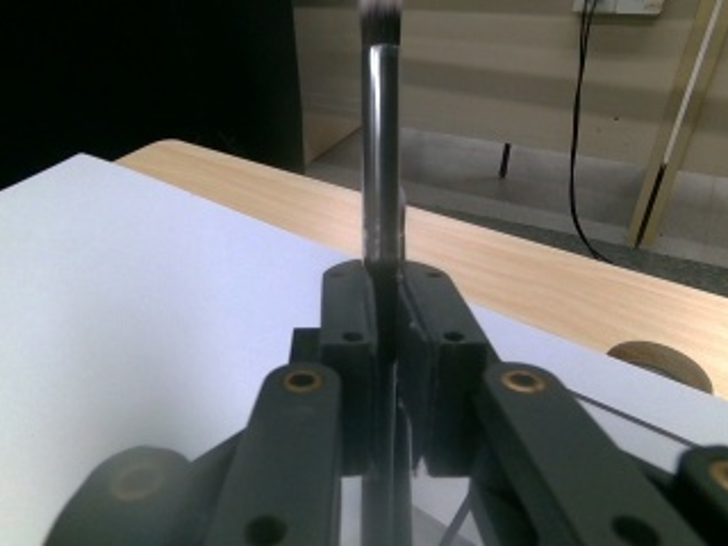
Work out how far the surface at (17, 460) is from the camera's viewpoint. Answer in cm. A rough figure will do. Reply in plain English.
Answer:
Maybe 22 cm.
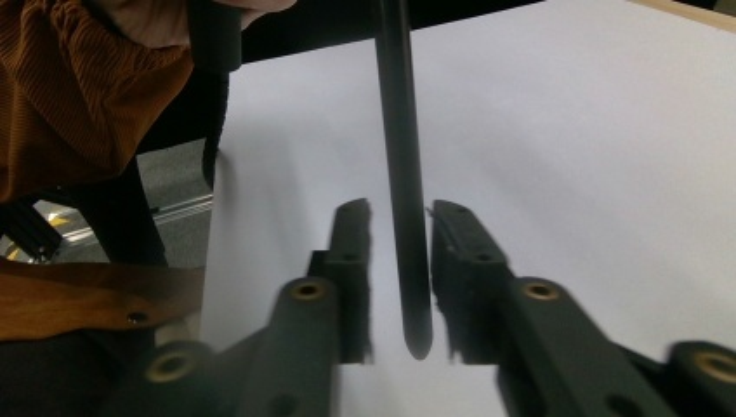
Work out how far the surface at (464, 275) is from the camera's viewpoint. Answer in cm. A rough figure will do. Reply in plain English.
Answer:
Maybe 7 cm.
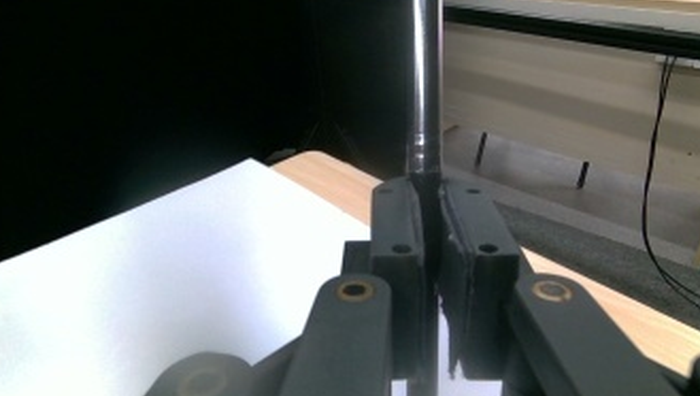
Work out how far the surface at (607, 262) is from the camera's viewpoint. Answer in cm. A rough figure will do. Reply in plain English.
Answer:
Maybe 137 cm.
